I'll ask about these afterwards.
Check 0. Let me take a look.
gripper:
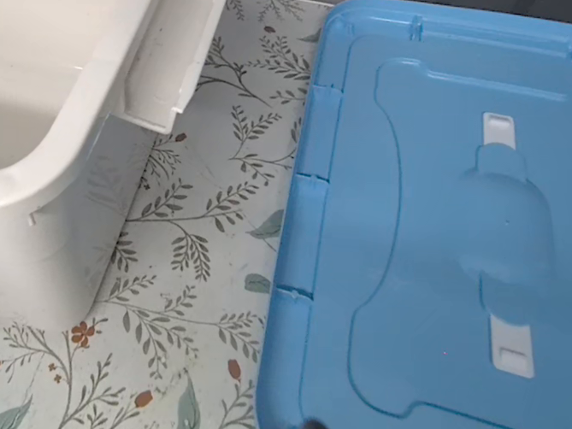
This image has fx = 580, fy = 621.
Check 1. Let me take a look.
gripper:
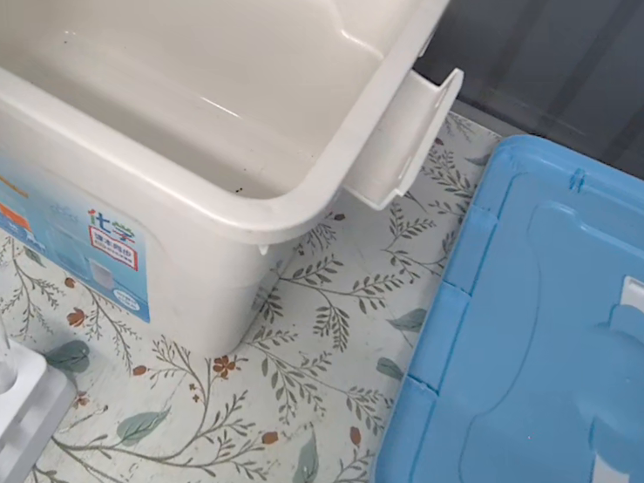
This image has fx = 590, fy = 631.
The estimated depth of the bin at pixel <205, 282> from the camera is 27.1 centimeters.
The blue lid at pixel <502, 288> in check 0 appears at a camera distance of 36.5 centimeters.
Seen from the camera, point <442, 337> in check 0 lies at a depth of 34.5 centimeters.
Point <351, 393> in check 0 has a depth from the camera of 32.2 centimeters.
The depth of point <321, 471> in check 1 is 34.0 centimeters.
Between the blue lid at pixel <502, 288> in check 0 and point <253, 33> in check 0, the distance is 23.5 centimeters.
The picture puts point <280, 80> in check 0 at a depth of 43.0 centimeters.
